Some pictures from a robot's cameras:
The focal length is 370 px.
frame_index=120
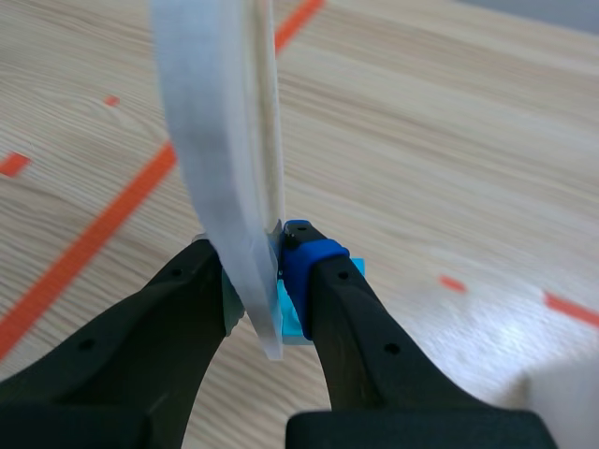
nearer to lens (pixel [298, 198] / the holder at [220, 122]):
The holder at [220, 122]
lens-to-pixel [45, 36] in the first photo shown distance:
37 cm
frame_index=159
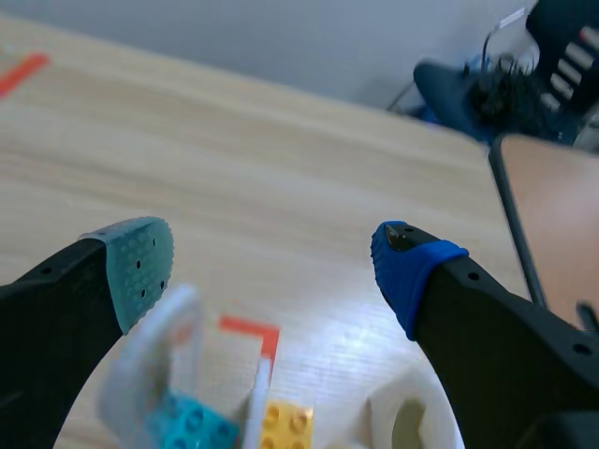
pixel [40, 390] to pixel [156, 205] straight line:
26 cm
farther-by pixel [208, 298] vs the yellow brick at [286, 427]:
6 cm
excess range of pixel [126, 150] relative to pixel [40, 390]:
27 cm
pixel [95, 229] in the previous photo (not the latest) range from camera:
25 cm
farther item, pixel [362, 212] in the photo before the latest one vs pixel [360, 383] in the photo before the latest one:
Pixel [362, 212] in the photo before the latest one
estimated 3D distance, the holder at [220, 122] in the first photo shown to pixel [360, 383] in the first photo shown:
5 cm
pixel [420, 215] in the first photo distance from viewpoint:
26 cm
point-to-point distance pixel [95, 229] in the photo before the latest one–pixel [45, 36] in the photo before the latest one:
26 cm
